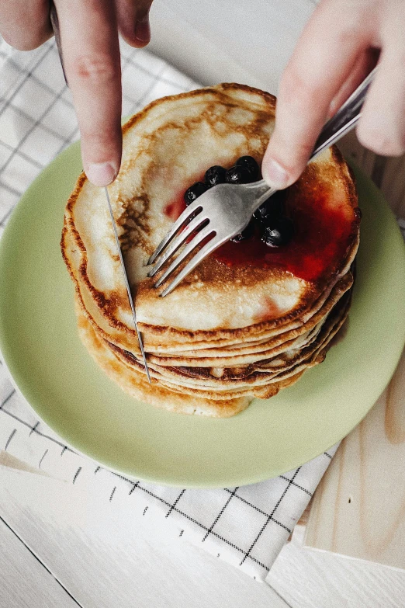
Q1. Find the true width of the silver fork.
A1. around 2.2 centimetres

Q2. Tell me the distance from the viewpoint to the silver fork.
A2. around 39.4 centimetres

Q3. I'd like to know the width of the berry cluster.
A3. around 3.7 centimetres

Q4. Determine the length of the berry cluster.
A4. around 5.4 centimetres

